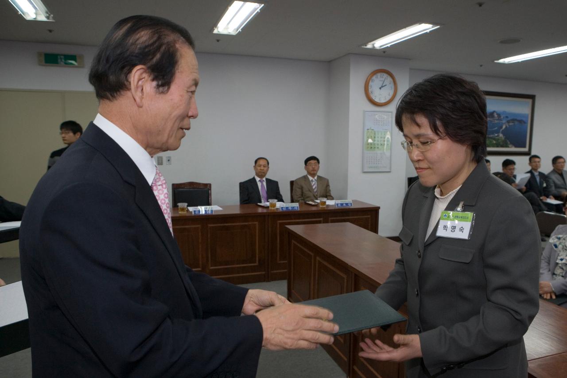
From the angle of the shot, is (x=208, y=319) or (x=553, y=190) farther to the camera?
(x=553, y=190)

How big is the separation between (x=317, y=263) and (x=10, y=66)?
17.3 ft

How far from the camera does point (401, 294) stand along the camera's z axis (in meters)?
1.46

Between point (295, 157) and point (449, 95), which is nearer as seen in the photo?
point (449, 95)

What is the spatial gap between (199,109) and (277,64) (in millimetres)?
1589

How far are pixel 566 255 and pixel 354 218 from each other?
2.46 m

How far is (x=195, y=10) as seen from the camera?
4012 mm

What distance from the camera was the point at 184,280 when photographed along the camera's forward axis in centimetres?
90

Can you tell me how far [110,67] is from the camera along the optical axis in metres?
0.83

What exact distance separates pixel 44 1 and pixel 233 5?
1.91 m

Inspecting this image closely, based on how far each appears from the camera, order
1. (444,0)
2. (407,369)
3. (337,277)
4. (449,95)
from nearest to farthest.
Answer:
(449,95)
(407,369)
(337,277)
(444,0)

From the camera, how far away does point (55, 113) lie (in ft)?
17.9

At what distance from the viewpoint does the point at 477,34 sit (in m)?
4.80

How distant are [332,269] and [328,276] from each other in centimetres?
11

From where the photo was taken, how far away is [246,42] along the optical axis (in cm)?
529

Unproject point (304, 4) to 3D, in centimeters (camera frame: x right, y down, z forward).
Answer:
(22, -192, 381)

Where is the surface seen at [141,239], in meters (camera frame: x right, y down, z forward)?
(-0.31, 0.11, 0.80)

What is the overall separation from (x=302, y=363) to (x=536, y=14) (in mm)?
4408

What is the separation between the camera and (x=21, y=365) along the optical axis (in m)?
2.75

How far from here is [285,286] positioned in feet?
14.4

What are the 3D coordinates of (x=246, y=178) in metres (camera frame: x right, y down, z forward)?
(-0.65, -0.18, 6.36)

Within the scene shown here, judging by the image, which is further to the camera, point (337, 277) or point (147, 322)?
point (337, 277)

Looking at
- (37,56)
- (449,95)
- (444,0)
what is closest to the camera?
(449,95)
